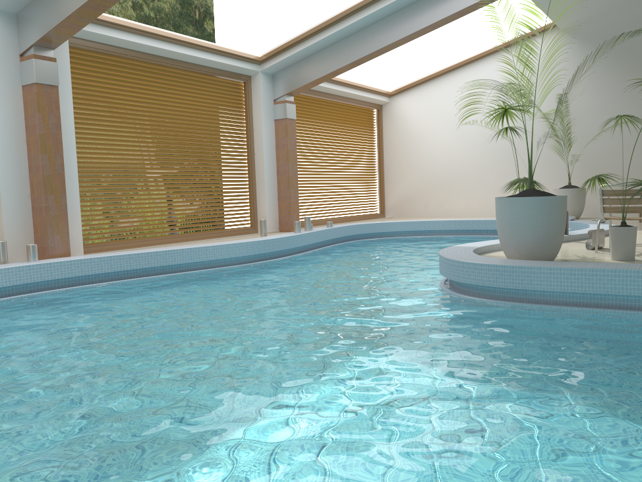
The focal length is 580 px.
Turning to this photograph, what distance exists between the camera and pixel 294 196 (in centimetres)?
1149

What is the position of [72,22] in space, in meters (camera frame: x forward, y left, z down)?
(6.75, 2.86, -2.52)

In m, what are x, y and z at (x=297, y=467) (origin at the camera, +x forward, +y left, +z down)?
(2.18, 0.09, 0.84)

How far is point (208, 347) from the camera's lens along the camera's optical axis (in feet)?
12.9

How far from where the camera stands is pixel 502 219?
5550 mm

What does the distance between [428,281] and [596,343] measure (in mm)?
2737

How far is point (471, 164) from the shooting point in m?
14.4

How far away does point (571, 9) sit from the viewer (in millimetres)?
11768

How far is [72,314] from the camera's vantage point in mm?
5263

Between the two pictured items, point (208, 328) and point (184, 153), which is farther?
point (184, 153)

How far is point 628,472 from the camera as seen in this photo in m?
2.04

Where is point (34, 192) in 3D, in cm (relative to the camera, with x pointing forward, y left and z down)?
(730, 356, -60)

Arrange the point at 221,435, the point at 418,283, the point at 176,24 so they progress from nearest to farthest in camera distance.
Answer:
1. the point at 221,435
2. the point at 418,283
3. the point at 176,24

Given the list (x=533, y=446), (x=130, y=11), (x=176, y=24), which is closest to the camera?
(x=533, y=446)

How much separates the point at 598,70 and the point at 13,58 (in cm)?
1129

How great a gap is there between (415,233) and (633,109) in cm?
528

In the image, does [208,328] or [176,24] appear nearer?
[208,328]

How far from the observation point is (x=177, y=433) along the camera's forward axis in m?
2.53

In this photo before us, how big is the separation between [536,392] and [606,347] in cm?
103

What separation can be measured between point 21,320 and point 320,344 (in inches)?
113

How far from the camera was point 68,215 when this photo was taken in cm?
780

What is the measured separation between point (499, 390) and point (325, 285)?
3.60m
